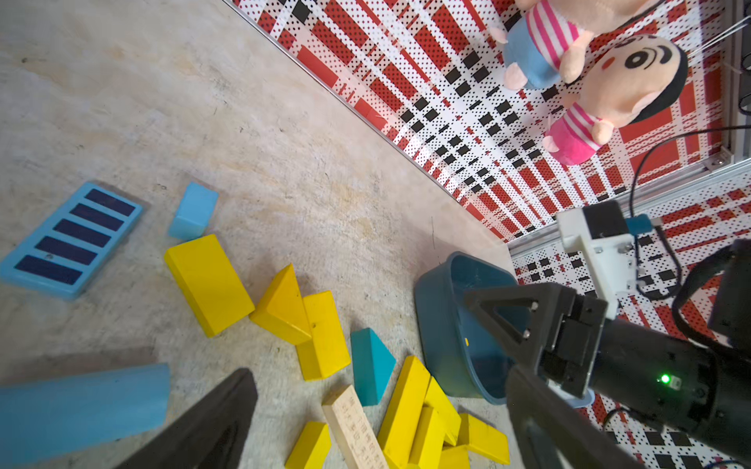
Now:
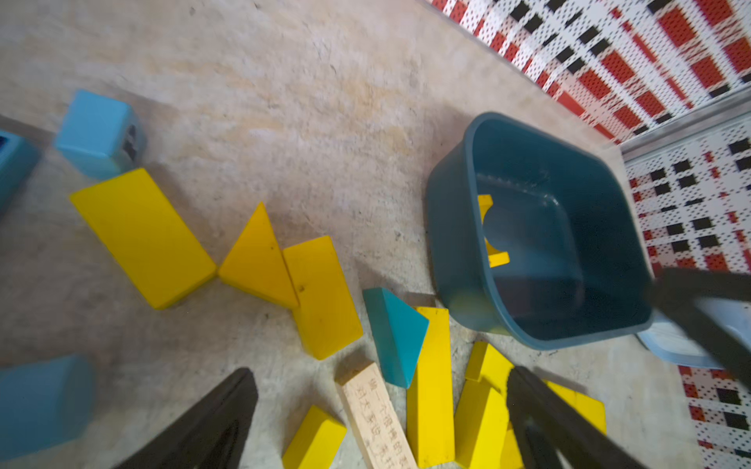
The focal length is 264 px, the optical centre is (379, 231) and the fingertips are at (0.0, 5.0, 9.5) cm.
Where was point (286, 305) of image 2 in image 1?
[294, 341]
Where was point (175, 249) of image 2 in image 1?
[230, 292]
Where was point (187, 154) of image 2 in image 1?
[232, 226]
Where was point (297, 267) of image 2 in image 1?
[311, 310]
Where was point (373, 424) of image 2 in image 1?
[354, 431]
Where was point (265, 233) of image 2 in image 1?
[293, 285]
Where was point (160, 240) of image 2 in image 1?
[221, 285]
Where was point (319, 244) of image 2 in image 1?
[325, 296]
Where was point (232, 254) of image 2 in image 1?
[273, 298]
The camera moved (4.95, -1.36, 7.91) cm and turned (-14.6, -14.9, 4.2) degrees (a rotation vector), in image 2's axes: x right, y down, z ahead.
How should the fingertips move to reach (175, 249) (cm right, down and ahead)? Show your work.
Same point in image 1: (230, 292)
Lens distortion: small
With the camera's turn undone = (230, 292) rotated by (14.6, 14.9, -4.2) degrees = (315, 228)
Shift in x = 315 − 175 = 140 px
Pixels from centre = 315 − 379 = -64 px
Depth = (focal length × move right − pixels from centre × move ahead) ÷ shift = (264 × 4.95 − (-64) × 7.91) ÷ 140 = (1306.8 − (-506.24)) ÷ 140 = 1813.04 ÷ 140 = 13.0 cm
Right of the camera = (x − centre x) × depth ÷ focal length = (175 − 379) × 13.0 ÷ 264 = -10.0 cm
Down from the camera = (y − centre y) × depth ÷ focal length = (249 − 231) × 13.0 ÷ 264 = 0.9 cm
From the fingertips = (right, down, depth) − fingertips = (-10.0, 0.9, 13.0) − (0.0, 5.0, 9.5) = (-10.0, -4.1, 3.5) cm
Between the fingers? no
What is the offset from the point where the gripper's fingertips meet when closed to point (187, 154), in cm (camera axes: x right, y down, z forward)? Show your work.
Same point in image 1: (232, 226)
Lens distortion: small
With the camera's turn undone = (232, 226) rotated by (14.6, 14.9, -4.2) degrees = (307, 168)
Shift in x = 307 − 187 = 120 px
Pixels from centre = 307 − 379 = -72 px
Depth = (focal length × move right − pixels from centre × move ahead) ÷ shift = (264 × 4.95 − (-72) × 7.91) ÷ 120 = (1306.8 − (-569.52)) ÷ 120 = 1876.32 ÷ 120 = 15.6 cm
Right of the camera ≈ -11.4 cm
Down from the camera ≈ -4.3 cm
From the fingertips = (right, down, depth) − fingertips = (-11.4, -4.3, 15.6) − (0.0, 5.0, 9.5) = (-11.4, -9.3, 6.1) cm
Between the fingers? no
